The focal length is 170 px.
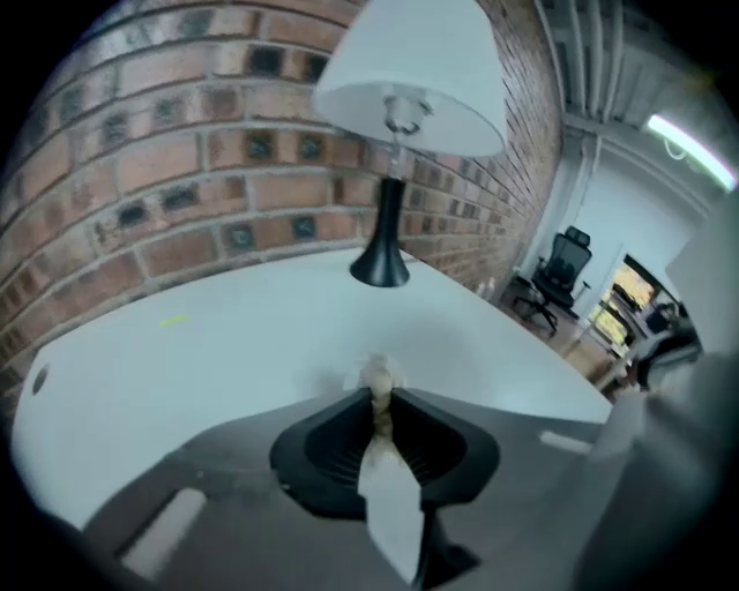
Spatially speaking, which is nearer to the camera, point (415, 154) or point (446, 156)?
point (415, 154)

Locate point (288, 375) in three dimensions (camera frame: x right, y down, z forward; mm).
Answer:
(-66, 56, 120)

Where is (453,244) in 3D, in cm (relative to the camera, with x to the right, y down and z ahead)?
(28.2, -20.9, 57.6)

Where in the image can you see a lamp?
(393, 127)

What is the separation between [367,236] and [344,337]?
0.825 feet

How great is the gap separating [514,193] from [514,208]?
14.5 cm

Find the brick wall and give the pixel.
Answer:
[173, 151]

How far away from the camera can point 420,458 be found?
7.4 cm

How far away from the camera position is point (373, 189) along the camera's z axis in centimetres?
29.3

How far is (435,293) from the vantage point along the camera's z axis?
0.247 m

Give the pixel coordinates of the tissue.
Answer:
(373, 378)

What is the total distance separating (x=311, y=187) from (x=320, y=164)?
3.8cm

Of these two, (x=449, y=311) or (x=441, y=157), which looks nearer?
(x=449, y=311)

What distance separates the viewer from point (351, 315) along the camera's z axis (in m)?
0.184

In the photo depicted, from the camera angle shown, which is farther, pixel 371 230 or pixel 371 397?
pixel 371 230

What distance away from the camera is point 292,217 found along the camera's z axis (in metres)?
0.240

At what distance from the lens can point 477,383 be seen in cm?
13.6

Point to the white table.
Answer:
(207, 346)

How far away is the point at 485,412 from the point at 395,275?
203mm

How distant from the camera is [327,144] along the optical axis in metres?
0.202

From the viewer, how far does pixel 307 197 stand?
236mm
